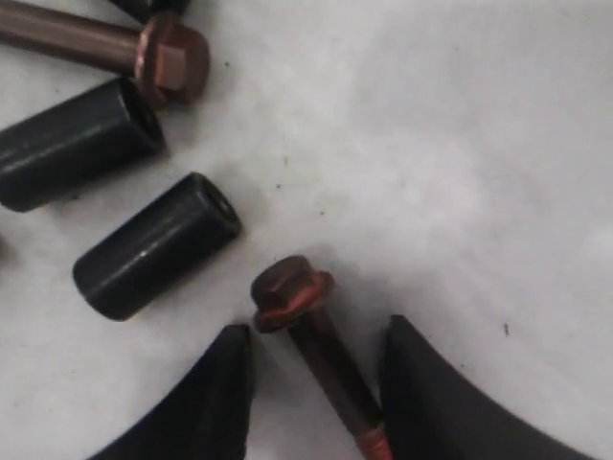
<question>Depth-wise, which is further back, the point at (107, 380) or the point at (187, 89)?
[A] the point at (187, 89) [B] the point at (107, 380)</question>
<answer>[B] the point at (107, 380)</answer>
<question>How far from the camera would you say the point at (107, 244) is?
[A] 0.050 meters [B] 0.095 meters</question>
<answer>[B] 0.095 meters</answer>
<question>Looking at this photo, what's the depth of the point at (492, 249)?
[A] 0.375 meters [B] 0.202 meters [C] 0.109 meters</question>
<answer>[C] 0.109 meters</answer>
